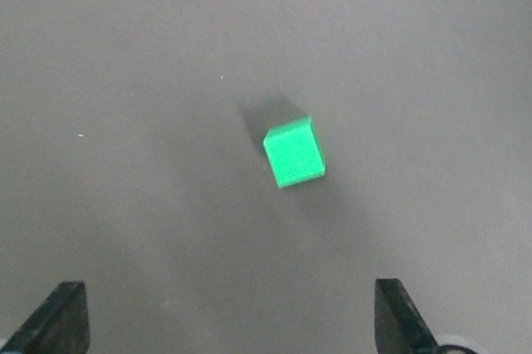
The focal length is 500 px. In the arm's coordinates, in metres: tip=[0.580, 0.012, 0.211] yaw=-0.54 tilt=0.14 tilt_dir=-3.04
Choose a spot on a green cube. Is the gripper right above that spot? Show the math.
Green cube: pixel (292, 143)
Where the gripper would land: (279, 168)
Error right in the image ≈ 0.009 m
Error up in the image ≈ 0.018 m
Image right, in the arm's axes = (cos(yaw), sin(yaw)) = (cos(-0.54), sin(-0.54)) = (0.858, -0.514)
Image up, in the arm's axes = (-sin(yaw), cos(yaw)) = (0.514, 0.858)
Move = error right × image right + error up × image up = 0.009 × (0.858, -0.514) + 0.018 × (0.514, 0.858) = (0.017, 0.011) m
New position = tip + move = (0.580, 0.012) + (0.017, 0.011) = (0.597, 0.023) m
Distance to move = √(0.017² + 0.011²) = 0.02025 m
Lined up (within 0.02 m)? 0.02025 ≥ 0.02, so no
